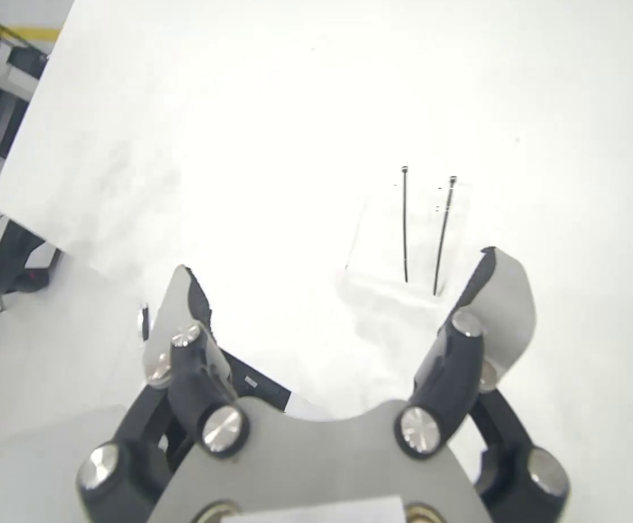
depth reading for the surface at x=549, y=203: 7.3 inches
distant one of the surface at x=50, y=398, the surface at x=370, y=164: The surface at x=50, y=398
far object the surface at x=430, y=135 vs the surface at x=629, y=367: The surface at x=430, y=135
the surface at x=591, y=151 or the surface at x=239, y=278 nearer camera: The surface at x=591, y=151
